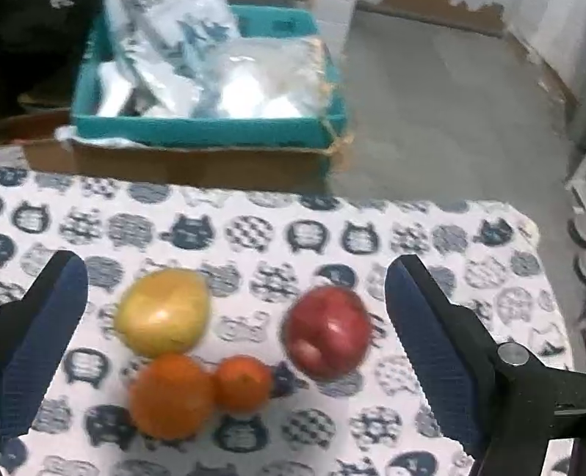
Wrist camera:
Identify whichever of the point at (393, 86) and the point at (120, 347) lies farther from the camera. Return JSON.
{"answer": "point at (393, 86)"}

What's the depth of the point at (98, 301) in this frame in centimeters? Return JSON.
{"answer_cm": 35.7}

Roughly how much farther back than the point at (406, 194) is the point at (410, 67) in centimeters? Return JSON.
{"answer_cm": 33.6}

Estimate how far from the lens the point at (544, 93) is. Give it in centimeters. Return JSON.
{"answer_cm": 144.2}

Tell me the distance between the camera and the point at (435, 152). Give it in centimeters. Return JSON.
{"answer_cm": 113.2}

